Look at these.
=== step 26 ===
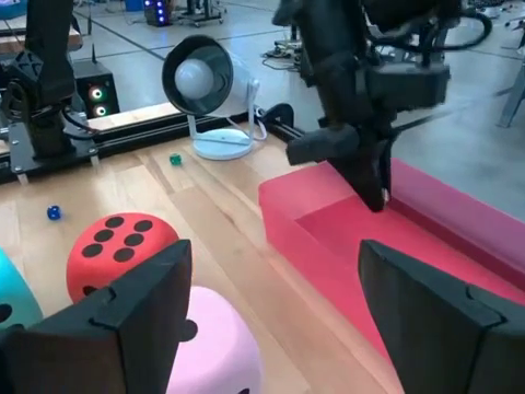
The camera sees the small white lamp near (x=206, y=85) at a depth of 51.0 cm.
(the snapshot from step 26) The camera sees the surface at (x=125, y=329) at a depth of 6.0 cm.
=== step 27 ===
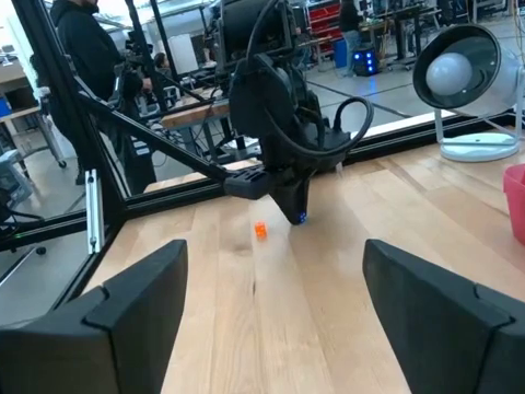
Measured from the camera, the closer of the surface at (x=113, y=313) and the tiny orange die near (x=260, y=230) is the surface at (x=113, y=313).
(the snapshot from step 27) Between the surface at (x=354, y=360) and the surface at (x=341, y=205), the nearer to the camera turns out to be the surface at (x=354, y=360).
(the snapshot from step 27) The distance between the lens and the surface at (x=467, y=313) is 6.6 cm.
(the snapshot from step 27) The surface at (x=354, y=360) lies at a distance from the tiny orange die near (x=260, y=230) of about 23.6 cm.
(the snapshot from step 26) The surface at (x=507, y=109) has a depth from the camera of 270.1 cm.
